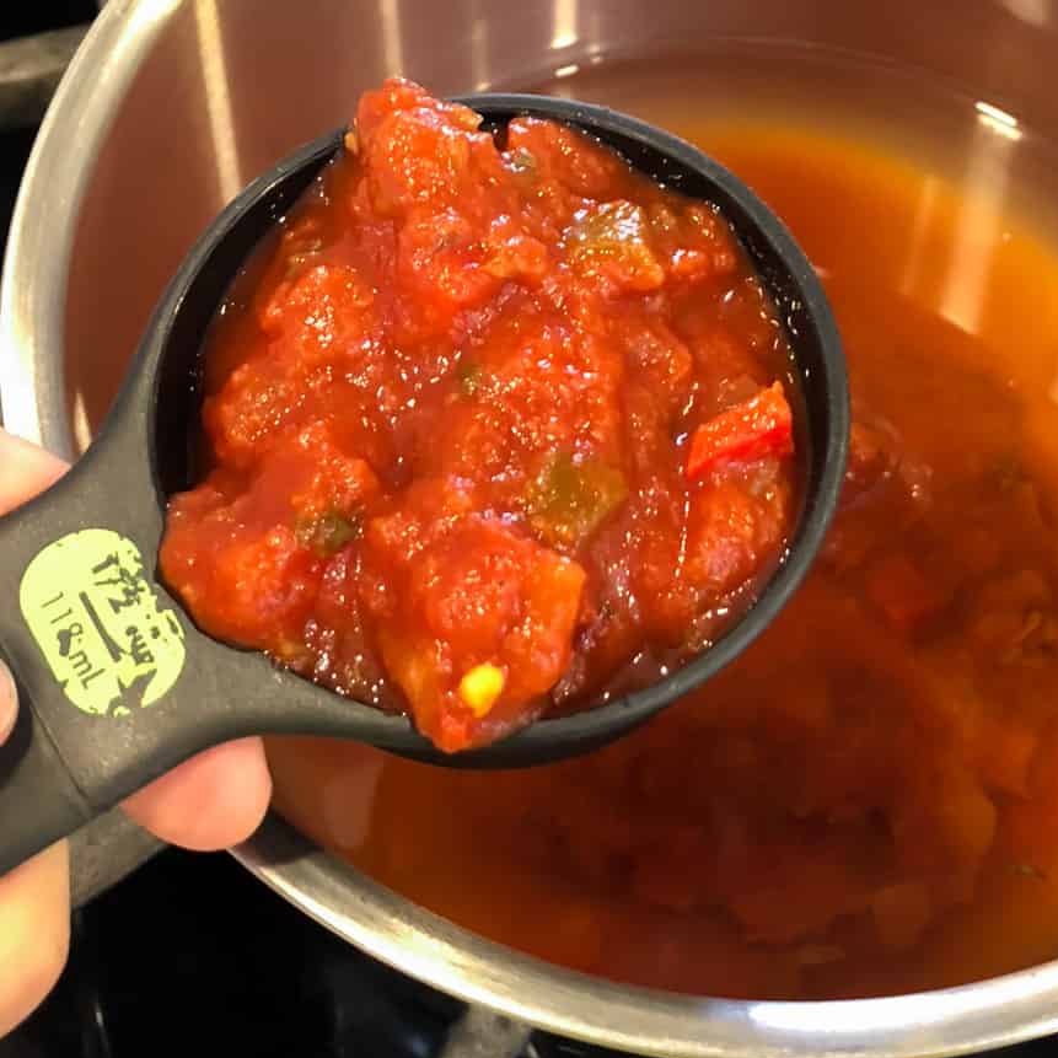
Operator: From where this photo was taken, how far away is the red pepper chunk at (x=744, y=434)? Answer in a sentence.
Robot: It's 267mm away.
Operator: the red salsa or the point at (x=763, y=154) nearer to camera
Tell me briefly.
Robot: Looks like the red salsa.
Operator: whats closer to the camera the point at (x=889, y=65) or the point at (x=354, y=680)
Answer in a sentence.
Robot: It's the point at (x=354, y=680).
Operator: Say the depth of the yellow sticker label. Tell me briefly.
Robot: Maybe 238mm.
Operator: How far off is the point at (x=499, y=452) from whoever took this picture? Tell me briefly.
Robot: Around 249mm.
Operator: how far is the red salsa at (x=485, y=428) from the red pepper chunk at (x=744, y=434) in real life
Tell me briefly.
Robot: Roughly 32mm in a straight line.
